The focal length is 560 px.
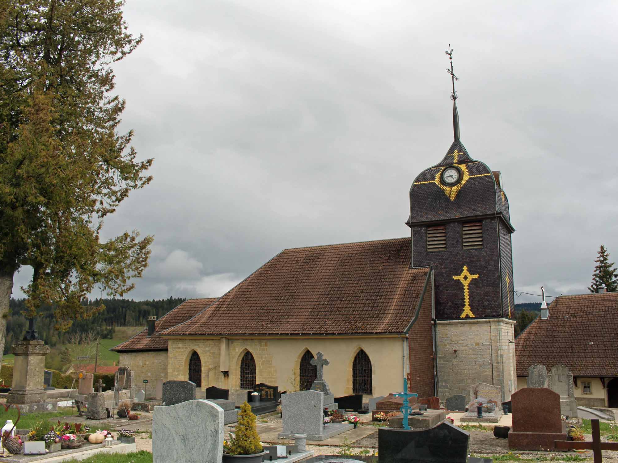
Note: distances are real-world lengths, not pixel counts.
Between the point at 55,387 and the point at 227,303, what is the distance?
13.2 m

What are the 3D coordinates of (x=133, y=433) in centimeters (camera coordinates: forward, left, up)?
(1433, 447, -516)

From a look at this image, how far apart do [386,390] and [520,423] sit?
9.52 metres

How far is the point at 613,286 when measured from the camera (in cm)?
4597

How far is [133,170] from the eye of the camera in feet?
64.0

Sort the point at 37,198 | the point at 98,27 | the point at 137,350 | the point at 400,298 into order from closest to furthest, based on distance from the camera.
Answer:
the point at 37,198 < the point at 98,27 < the point at 400,298 < the point at 137,350

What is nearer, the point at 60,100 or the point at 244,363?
the point at 60,100

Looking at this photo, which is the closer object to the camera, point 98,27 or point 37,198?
point 37,198

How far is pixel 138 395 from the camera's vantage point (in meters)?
23.5

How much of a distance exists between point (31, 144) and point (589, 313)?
31.2m

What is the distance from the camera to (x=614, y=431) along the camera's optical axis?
51.2 feet

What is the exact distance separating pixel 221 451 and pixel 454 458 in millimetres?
3644

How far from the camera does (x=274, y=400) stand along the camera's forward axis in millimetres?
22848

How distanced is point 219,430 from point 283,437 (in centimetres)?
580

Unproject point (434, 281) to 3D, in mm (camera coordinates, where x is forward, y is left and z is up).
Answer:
(24745, -5616, -2225)

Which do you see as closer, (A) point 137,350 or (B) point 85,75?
(B) point 85,75

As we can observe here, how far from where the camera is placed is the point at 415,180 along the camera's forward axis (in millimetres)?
26336

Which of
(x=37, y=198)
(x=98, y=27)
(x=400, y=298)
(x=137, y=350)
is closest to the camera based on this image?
(x=37, y=198)

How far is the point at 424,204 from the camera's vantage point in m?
25.7

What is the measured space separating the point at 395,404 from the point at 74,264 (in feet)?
36.0

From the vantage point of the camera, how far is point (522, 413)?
12.5 meters

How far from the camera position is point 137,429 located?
15.5 metres

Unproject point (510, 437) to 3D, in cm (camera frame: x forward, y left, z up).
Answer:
(1232, -450, -459)
